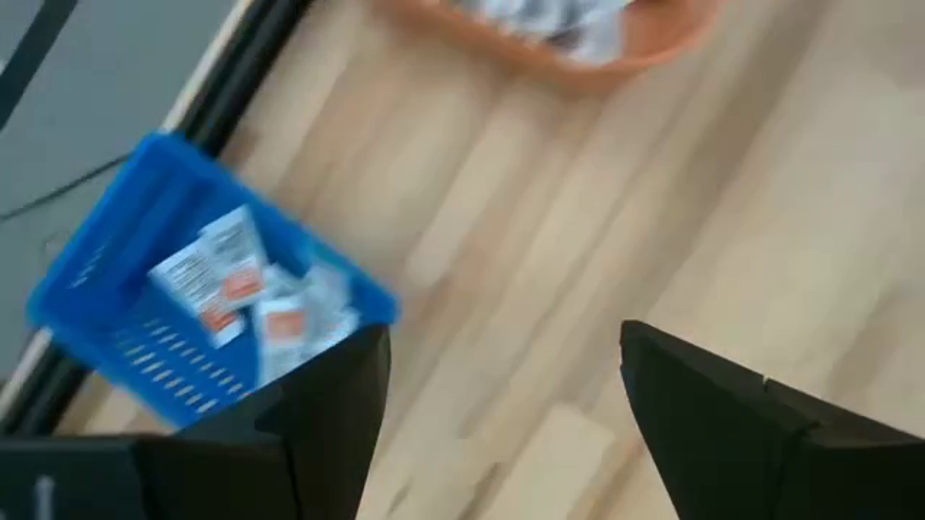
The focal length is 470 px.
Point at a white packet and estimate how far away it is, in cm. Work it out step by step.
Location: (184, 275)
Edges: (172, 256), (229, 342)
Apparent size = sqrt((229 - 172)^2 + (342 - 256)^2) = 103 px
Physical size ≈ 6.1 cm
Depth = focal length * physical size / apparent size = 470 * 6.1 / 103 = 27.8 cm
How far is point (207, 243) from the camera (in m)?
0.278
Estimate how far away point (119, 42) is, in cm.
113.6
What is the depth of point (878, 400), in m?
0.273
